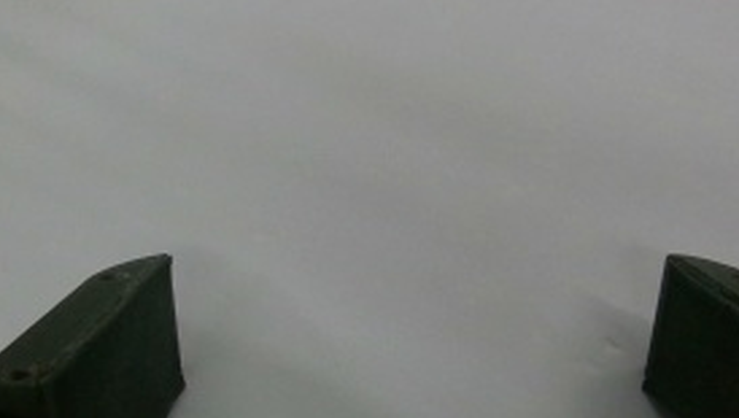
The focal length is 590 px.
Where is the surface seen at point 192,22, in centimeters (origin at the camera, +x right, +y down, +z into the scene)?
(-4.3, -4.5, 14.6)

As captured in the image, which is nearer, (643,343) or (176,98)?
(643,343)

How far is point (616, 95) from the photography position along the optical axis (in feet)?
0.434

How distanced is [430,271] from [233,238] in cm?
3.9

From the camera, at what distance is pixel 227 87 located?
135 mm

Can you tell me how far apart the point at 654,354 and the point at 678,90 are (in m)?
0.066

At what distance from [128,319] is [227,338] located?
32mm

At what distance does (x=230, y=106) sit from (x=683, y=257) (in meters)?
0.095

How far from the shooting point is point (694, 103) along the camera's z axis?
13.1 centimetres

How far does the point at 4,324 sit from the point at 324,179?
0.220 feet

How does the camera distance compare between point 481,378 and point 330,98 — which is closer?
point 481,378

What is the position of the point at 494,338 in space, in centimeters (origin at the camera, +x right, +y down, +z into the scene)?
(2.3, 2.3, 10.5)

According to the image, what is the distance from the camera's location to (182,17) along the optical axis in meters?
0.147

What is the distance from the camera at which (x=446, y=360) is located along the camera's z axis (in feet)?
0.337

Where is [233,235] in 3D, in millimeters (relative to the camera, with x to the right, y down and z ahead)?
(-27, 5, 116)

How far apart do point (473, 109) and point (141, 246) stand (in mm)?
76

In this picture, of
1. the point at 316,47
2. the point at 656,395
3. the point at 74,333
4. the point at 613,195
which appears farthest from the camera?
the point at 316,47

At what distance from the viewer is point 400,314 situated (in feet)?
0.352

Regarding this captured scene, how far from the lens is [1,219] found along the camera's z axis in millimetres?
119

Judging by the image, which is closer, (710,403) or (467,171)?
(710,403)

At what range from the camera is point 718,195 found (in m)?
0.119

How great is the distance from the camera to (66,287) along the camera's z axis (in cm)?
11.1

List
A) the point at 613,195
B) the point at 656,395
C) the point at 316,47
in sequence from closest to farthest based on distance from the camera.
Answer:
the point at 656,395
the point at 613,195
the point at 316,47
